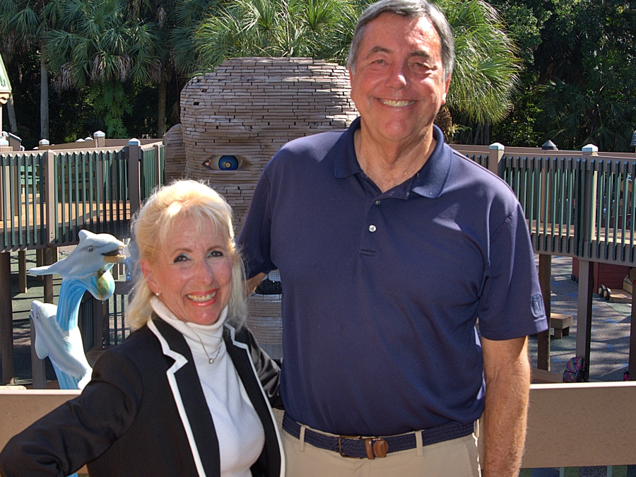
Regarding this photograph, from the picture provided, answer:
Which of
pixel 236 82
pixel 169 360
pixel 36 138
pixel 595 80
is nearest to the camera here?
pixel 169 360

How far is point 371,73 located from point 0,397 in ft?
4.49

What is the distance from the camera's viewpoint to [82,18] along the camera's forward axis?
28.7 meters

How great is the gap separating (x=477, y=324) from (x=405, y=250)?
15.0 inches

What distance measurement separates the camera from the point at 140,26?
2841 centimetres

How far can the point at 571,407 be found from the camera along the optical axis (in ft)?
7.95

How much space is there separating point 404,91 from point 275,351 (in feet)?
21.7

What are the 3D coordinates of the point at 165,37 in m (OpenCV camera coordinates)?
(-5.32, -7.00, 28.86)

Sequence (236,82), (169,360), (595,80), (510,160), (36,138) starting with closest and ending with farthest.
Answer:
(169,360) → (236,82) → (510,160) → (595,80) → (36,138)

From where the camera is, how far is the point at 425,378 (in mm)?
2195

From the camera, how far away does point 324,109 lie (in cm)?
721

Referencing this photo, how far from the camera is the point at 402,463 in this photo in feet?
7.24

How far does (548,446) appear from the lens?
2444mm

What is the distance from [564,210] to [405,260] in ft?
30.9

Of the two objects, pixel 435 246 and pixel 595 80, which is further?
pixel 595 80

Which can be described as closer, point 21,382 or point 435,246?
point 435,246

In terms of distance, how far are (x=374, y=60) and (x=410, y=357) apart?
809mm

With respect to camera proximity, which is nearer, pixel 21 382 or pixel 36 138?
pixel 21 382

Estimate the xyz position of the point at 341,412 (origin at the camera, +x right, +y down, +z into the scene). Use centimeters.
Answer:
(6, 46, 221)

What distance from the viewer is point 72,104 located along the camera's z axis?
32878mm

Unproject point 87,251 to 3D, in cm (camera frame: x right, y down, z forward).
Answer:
(-166, 9, 599)

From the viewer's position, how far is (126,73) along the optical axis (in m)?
27.8

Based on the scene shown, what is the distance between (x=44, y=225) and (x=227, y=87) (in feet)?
16.9
